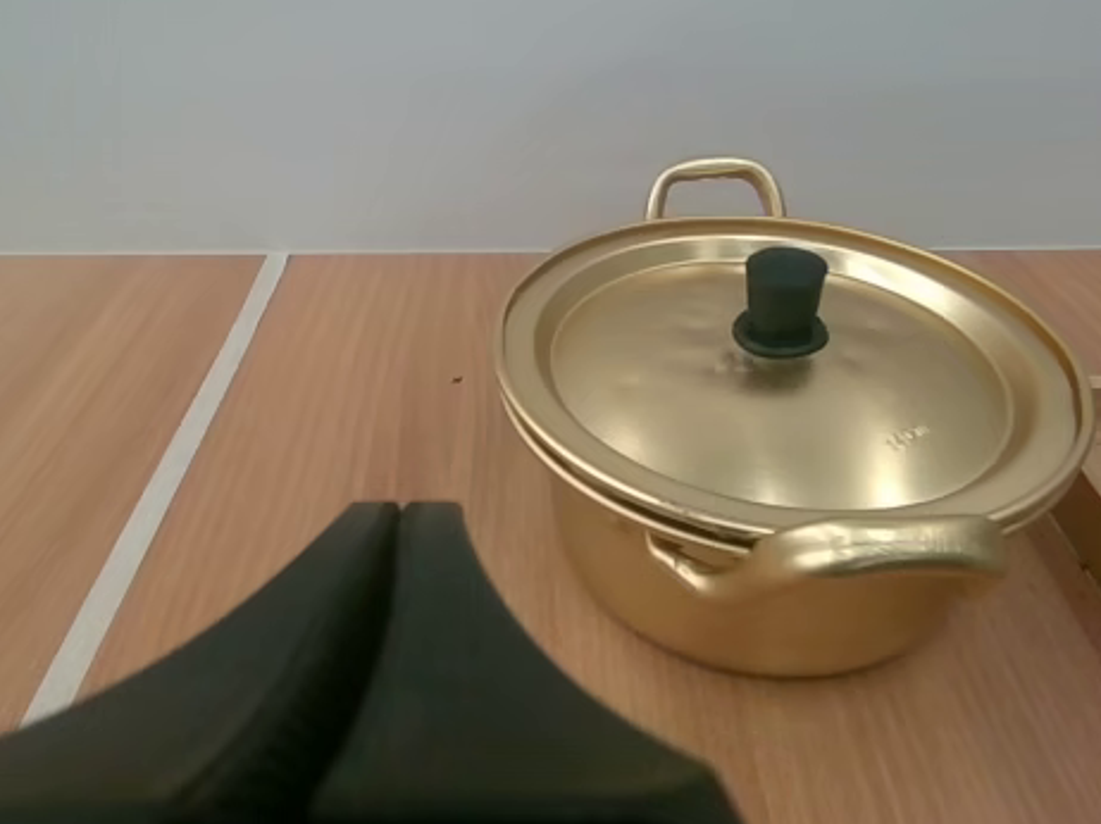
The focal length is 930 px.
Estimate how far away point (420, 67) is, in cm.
44.7
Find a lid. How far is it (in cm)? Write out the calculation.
Location: (749, 377)
Endpoints: (546, 260), (1039, 510)
Apparent size = sqrt((1039 - 546)^2 + (510 - 260)^2) = 553 px
Actual size ≈ 16.9 cm
Distance from the camera = focal length * actual size / apparent size = 930 * 16.9 / 553 = 28.4 cm
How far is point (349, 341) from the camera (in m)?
0.425
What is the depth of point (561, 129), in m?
0.461
